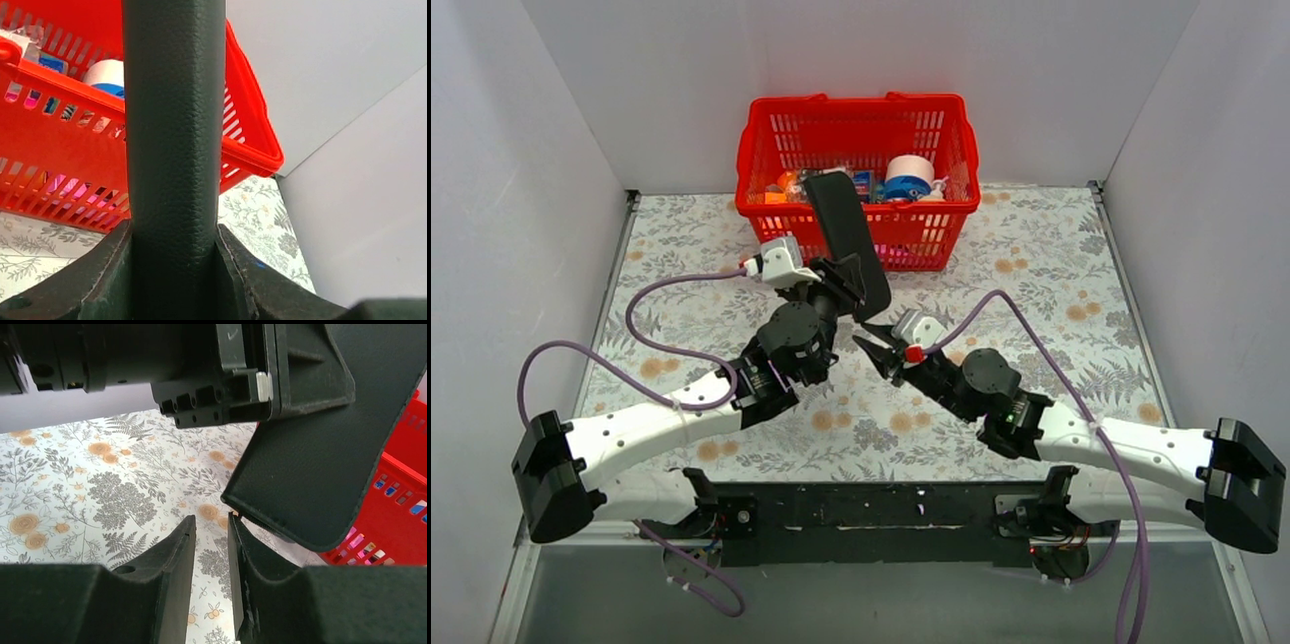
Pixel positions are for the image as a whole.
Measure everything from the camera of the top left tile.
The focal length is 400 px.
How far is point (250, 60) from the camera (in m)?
0.694
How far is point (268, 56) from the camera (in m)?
0.693
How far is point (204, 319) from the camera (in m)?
0.125
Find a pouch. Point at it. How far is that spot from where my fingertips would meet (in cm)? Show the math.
Where the fingertips would meet: pixel (174, 231), depth: about 14.9 cm
Pouch: pixel (173, 88), depth: about 11.1 cm
Forward = object depth - fingertip depth = 11.1 - 14.9 = -3.8 cm
Right of the fingertips: about 0.0 cm
Down from the fingertips: about -4.4 cm
Total distance = sqrt(forward^2 + right^2 + down^2) = sqrt((-3.8)^2 + 0.0^2 + (-4.4)^2) = 5.8 cm
